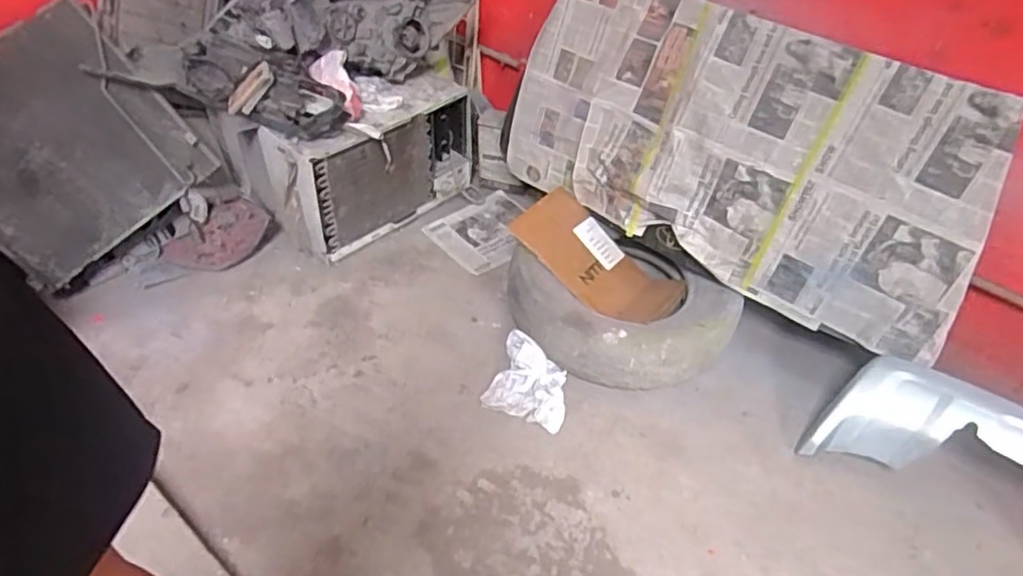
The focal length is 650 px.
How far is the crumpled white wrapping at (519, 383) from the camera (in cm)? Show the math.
Edges: (481, 395), (560, 430)
Real size ~ 21.2 cm
Size in pixels = sqrt((560 - 481)**2 + (430 - 395)**2) = 86 px
Depth = focal length * real size / size in pixels = 650 * 21.2 / 86 = 160.2 cm
